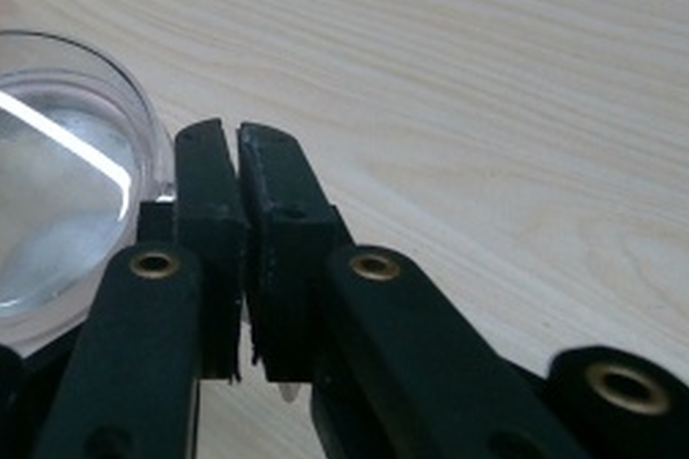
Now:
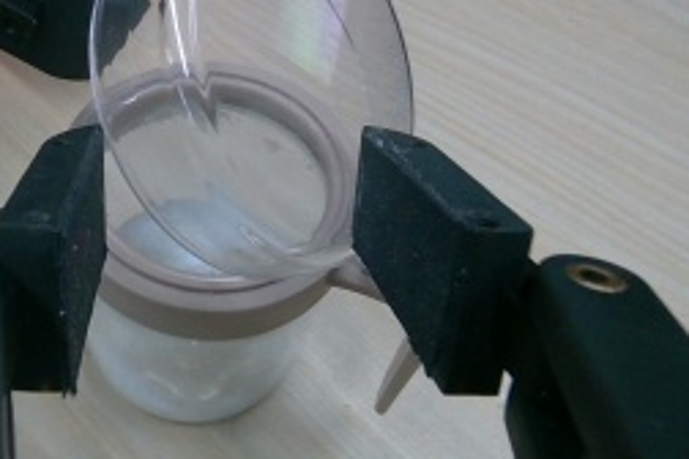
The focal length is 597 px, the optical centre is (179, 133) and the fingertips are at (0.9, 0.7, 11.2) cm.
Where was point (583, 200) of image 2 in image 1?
[515, 106]
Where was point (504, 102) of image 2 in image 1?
[421, 16]
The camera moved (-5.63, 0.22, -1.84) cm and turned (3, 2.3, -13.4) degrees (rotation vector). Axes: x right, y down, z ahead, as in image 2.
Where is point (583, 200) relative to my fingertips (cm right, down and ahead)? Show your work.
In image 1: (515, 106)
Lens distortion: small
With the camera's turn undone = (515, 106) rotated by (-3, -2.3, 13.4) degrees = (479, 212)
Shift in x = 479 - 583 = -104 px
Pixels from centre = 479 - 179 = 300 px
Depth = (focal length · move right - pixels from centre · move ahead) / shift = (597 · (-5.63) - 300 · (-1.84)) / (-104) = (-3361.11 - (-552)) / (-104) = -2809.11 / (-104) = 27.0 cm
Right of the camera ≈ 18.5 cm
Down from the camera ≈ 3.1 cm
From the fingertips = (right, down, depth) - fingertips = (18.5, 3.1, 27.0) - (0.9, 0.7, 11.2) = (17.6, 2.4, 15.8) cm
Would closing now pinch that exact spot? no
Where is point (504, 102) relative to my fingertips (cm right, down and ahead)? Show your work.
In image 1: (421, 16)
Lens distortion: small
With the camera's turn undone = (421, 16) rotated by (-3, -2.3, 13.4) degrees = (409, 104)
Shift in x = 409 - 504 = -95 px
Pixels from centre = 409 - 179 = 230 px
Depth = (focal length · move right - pixels from centre · move ahead) / shift = (597 · (-5.63) - 230 · (-1.84)) / (-95) = (-3361.11 - (-423.2)) / (-95) = -2937.91 / (-95) = 30.9 cm
Right of the camera ≈ 17.0 cm
Down from the camera ≈ -1.6 cm
From the fingertips = (right, down, depth) - fingertips = (17.0, -1.6, 30.9) - (0.9, 0.7, 11.2) = (16.1, -2.3, 19.7) cm
Would closing now pinch that exact spot? no
